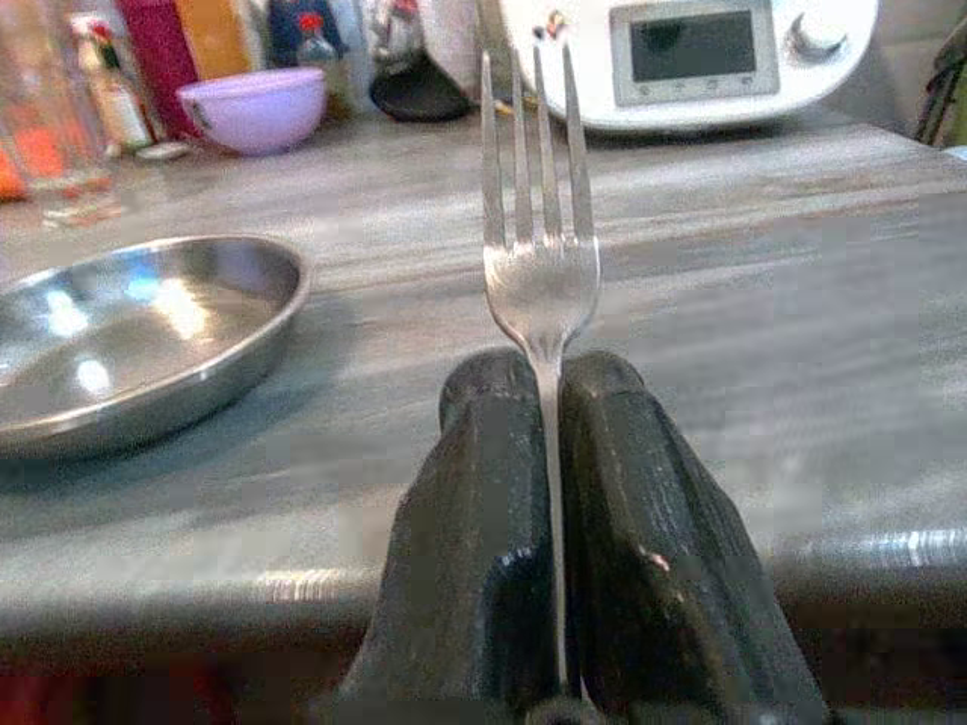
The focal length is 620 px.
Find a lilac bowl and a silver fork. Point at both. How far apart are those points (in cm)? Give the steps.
Lilac bowl: pixel (263, 112), depth: about 56.2 cm
Silver fork: pixel (541, 278), depth: about 12.0 cm
Offset across the image: about 29.8 cm
Depth offset = 56.2 - 12.0 = 44.2 cm
Distance = sqrt(offset across the image^2 + depth offset^2) = sqrt(29.8^2 + 44.2^2) = 53.3 cm
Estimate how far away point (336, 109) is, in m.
0.69
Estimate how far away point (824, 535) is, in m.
0.15
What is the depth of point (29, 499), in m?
0.19
